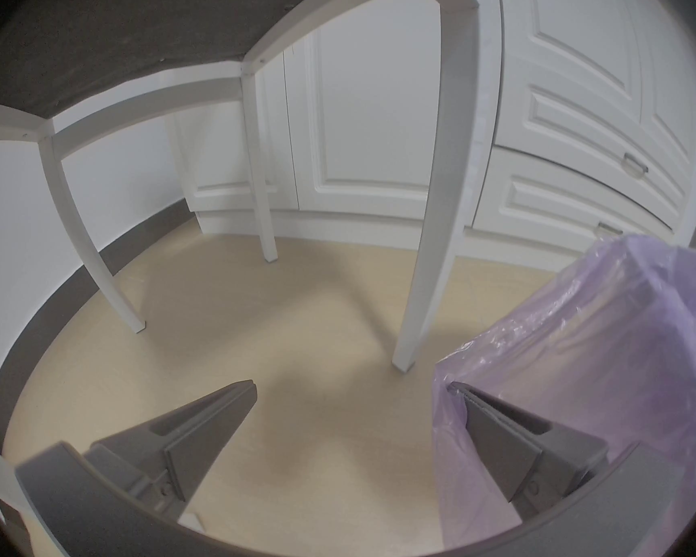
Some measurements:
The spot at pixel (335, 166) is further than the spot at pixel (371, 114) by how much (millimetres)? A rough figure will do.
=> 79 mm
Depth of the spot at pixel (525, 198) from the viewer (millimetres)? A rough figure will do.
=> 342 mm
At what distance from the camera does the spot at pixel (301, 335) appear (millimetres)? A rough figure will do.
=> 309 mm
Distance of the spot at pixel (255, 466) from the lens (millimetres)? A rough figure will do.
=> 166 mm
